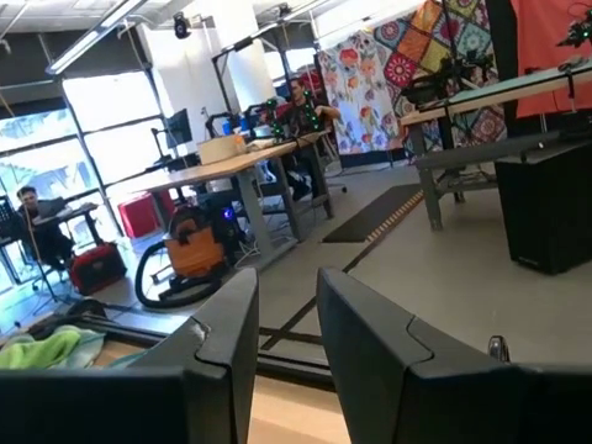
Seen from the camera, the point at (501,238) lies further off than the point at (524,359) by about 1.05 m.
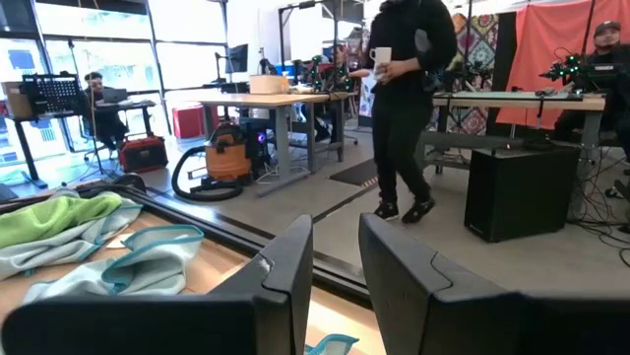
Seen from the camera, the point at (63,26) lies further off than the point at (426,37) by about 2.39 m.
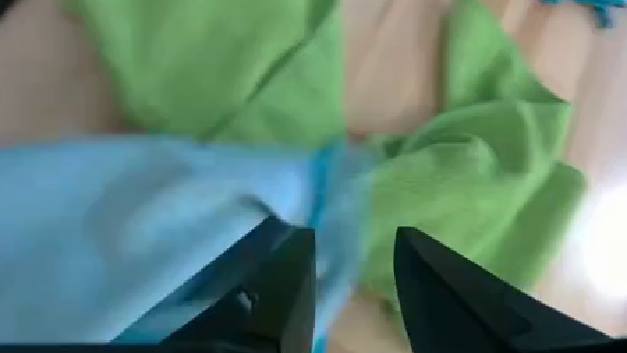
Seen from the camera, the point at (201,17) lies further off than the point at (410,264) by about 0.16 m.
